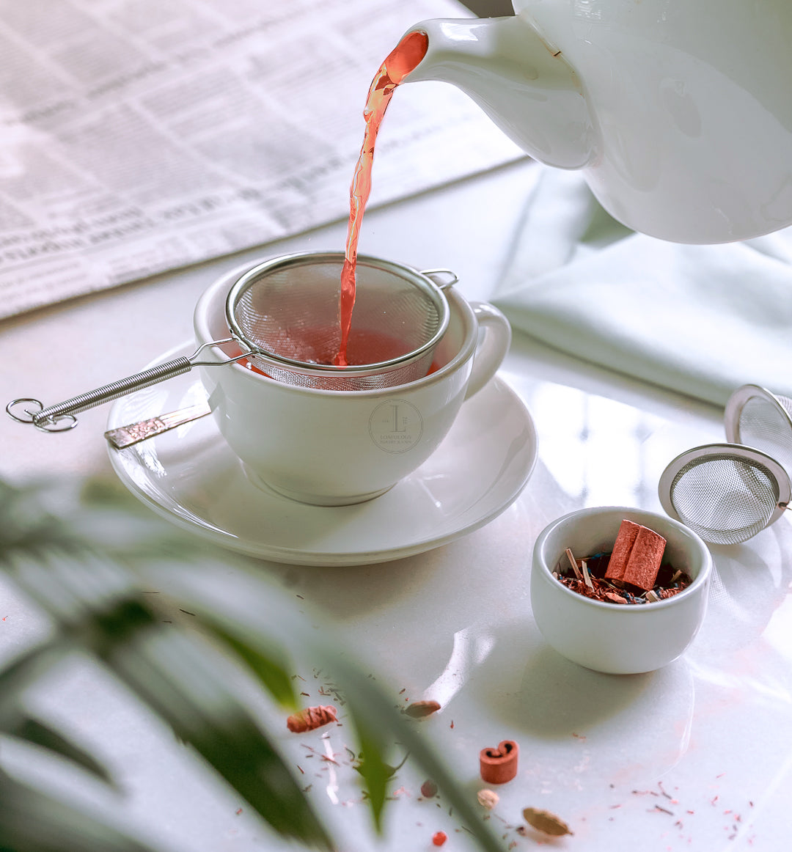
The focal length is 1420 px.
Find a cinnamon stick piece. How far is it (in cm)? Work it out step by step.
Location: (636, 556)
Opposite edges: (632, 584), (640, 525)
Apparent size = √((640 − 632)² + (584 − 525)²) = 60 px
Actual size ≈ 2.0 cm
Depth = focal length × actual size / apparent size = 1420 × 2.0 / 60 = 47.3 cm
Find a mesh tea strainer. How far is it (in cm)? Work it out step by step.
Location: (303, 331)
Opposite edges: (6, 405), (456, 279)
Apparent size = √((456 − 6)² + (405 − 279)²) = 467 px
Actual size ≈ 18.2 cm
Depth = focal length × actual size / apparent size = 1420 × 18.2 / 467 = 55.3 cm
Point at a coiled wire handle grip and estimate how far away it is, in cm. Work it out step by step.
Location: (108, 392)
Opposite edges: (17, 421), (249, 353)
Apparent size = √((249 − 17)² + (421 − 353)²) = 242 px
Actual size ≈ 7.6 cm
Depth = focal length × actual size / apparent size = 1420 × 7.6 / 242 = 44.6 cm
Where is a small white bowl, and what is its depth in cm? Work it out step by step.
Location: (615, 620)
Opposite edges: (532, 571), (702, 619)
Apparent size = √((702 − 532)² + (619 − 571)²) = 177 px
Actual size ≈ 5.6 cm
Depth = focal length × actual size / apparent size = 1420 × 5.6 / 177 = 44.9 cm
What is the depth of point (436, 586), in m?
0.496
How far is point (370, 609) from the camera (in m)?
0.484
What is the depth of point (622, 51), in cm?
43.8
